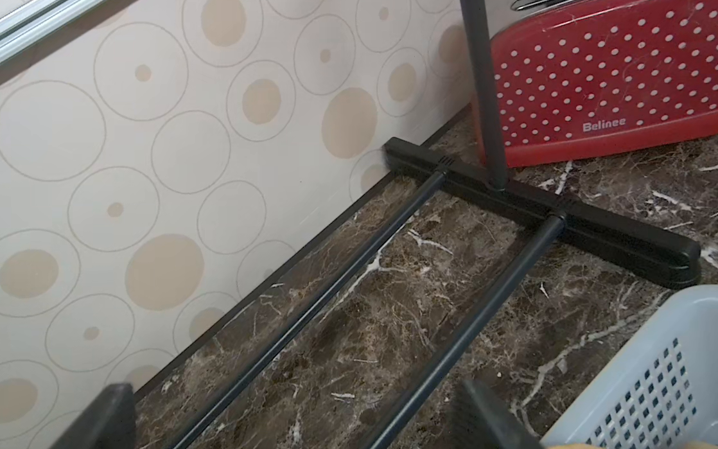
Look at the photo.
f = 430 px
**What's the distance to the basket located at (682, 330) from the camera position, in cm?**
around 34.9 cm

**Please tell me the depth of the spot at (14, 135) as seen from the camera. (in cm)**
around 38.5 cm

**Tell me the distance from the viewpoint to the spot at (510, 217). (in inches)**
around 22.5 in

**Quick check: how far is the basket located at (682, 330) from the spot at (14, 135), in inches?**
around 23.3 in

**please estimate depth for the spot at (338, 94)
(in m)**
around 0.622 m

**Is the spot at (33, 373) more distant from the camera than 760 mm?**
no

